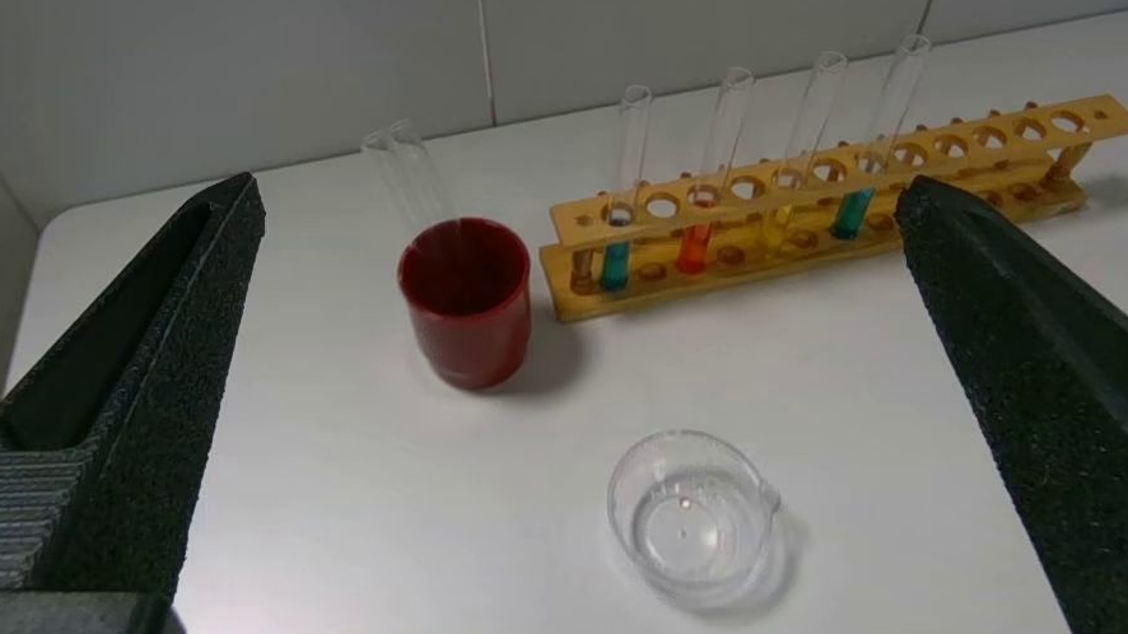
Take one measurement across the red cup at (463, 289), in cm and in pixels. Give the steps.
Physical size ≈ 10.9 cm
Endpoints: (462, 218), (466, 388)
Apparent size = √((466 - 462)² + (388 - 218)²) = 170 px
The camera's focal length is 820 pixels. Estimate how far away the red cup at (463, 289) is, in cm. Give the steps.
Distance from the camera = focal length · physical size / apparent size = 820 · 10.9 / 170 = 52.6 cm
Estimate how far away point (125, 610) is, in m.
0.061
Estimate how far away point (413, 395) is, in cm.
53.6
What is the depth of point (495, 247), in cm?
53.4
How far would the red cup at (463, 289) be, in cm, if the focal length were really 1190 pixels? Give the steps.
Distance from the camera = focal length · physical size / apparent size = 1190 · 10.9 / 170 = 76.3 cm
